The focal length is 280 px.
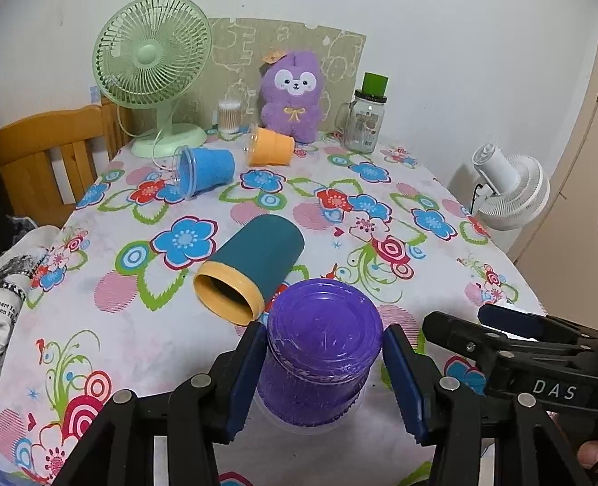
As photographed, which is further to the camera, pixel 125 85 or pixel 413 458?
pixel 125 85

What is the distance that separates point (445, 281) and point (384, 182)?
0.250 meters

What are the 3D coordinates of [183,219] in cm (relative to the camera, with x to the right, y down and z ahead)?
(-15.5, -3.2, 34.6)

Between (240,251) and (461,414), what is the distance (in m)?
0.205

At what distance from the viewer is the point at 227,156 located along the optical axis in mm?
394

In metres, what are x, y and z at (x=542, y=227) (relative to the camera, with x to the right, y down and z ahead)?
(1.143, -0.094, 0.930)

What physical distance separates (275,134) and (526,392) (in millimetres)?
478

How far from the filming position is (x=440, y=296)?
0.290m

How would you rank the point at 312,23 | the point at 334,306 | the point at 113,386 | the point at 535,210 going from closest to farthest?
the point at 334,306 → the point at 113,386 → the point at 312,23 → the point at 535,210

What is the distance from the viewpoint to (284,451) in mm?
158

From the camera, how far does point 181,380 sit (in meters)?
0.190

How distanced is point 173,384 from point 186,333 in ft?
0.163

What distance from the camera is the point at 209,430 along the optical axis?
6.1cm

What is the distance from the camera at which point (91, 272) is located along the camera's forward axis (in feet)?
0.841

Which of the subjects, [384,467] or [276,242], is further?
[276,242]

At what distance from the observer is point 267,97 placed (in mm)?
553

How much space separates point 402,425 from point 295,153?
19.80 inches

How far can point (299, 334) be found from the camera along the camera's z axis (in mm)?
114

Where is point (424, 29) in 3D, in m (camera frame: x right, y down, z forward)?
(0.315, -0.576, 0.516)

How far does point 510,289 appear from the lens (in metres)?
0.312

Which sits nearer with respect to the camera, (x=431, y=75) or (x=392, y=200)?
(x=392, y=200)

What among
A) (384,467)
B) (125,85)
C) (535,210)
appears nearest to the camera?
(384,467)

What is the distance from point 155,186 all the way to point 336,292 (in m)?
0.391
